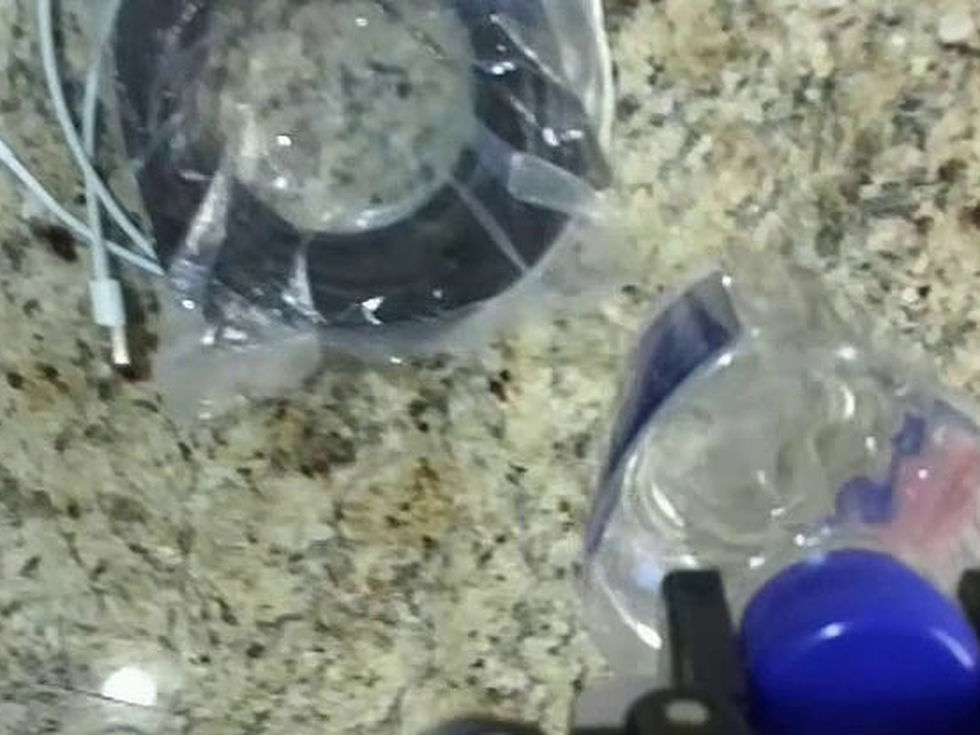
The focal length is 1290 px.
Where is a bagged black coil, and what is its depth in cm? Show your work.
Position in the image: (345, 283)
Endpoints: (115, 159), (607, 145)
Span in pixels = sqrt((607 - 115)**2 + (159 - 145)**2) = 492 px
Real span ~ 13.6 cm
Distance from the camera = focal length * real span / span in pixels = 1290 * 13.6 / 492 = 35.7 cm
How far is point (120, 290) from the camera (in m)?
0.399
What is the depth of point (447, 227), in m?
0.369
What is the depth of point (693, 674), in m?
0.140
